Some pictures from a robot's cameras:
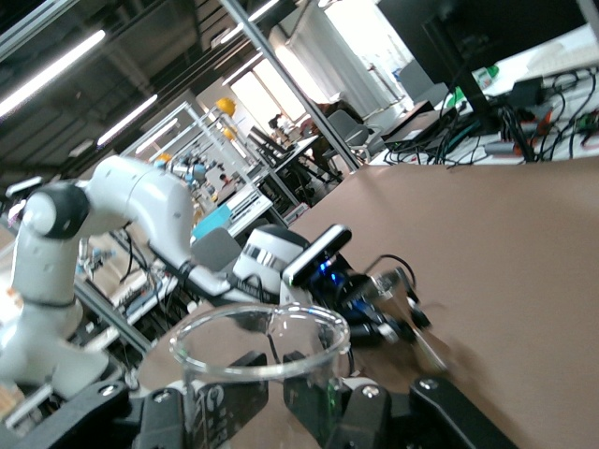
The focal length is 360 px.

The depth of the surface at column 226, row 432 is 9.1 centimeters.
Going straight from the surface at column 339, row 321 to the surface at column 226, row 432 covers 5.7 centimeters.
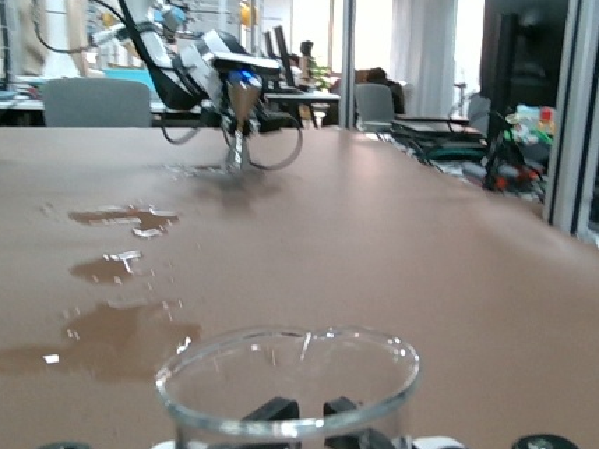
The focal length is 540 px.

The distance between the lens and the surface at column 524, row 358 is 36.6 centimeters.
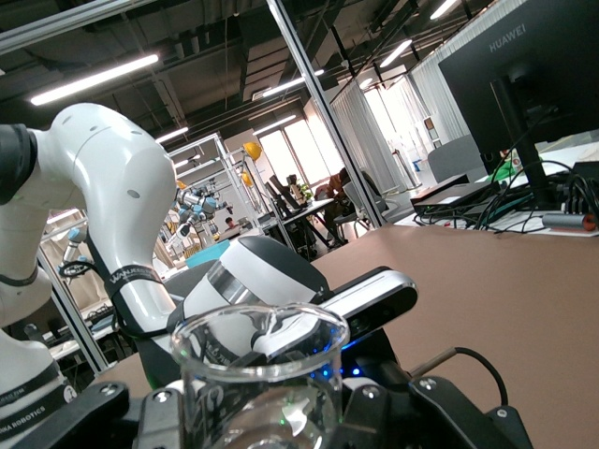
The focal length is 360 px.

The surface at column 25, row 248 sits 57.3 centimeters from the camera.
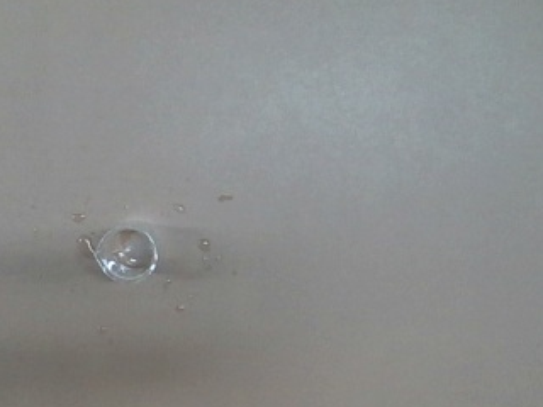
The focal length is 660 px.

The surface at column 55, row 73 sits 59.7 centimeters from the camera.
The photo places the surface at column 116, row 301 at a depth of 61.3 centimeters.
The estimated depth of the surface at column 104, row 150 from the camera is 60.5 centimeters.
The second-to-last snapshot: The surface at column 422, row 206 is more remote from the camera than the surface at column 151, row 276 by 87.2 centimeters.
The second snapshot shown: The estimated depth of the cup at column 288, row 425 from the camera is 10.5 centimeters.
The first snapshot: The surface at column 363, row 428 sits 9.4 centimeters from the camera.
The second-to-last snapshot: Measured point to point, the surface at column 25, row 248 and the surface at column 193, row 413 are 62.0 centimeters apart.
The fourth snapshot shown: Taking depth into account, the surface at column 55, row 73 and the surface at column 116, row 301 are 21.6 centimeters apart.
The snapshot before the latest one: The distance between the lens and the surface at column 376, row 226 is 145.4 centimeters.
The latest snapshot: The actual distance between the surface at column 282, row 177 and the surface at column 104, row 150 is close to 16.6 centimeters.
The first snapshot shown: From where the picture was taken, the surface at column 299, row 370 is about 10.6 centimeters away.
